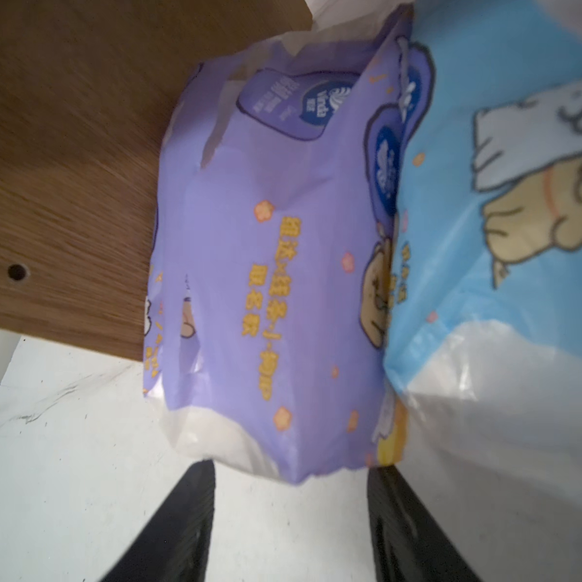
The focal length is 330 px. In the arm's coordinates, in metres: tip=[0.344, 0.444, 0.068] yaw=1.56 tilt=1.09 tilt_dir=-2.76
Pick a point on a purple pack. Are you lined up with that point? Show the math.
Purple pack: pixel (230, 278)
Spot straight below the gripper: (296, 476)
Offset right in the image ~ 0.002 m
Offset up in the image ~ 0.045 m
Image right, in the arm's axes = (cos(yaw), sin(yaw)) = (cos(1.56), sin(1.56)) = (0.011, 1.000)
Image up, in the arm's axes = (-sin(yaw), cos(yaw)) = (-1.000, 0.011)
Move = offset right * image right + offset up * image up = 0.002 * (0.011, 1.000) + 0.045 * (-1.000, 0.011) = (-0.045, 0.002) m
Target = tip + move = (0.344, 0.444) + (-0.045, 0.002) = (0.299, 0.446) m
Length of the move = sqrt((-0.045)**2 + 0.002**2) = 0.045 m
Lined up (within 0.02 m)? 0.045 >= 0.02, so no
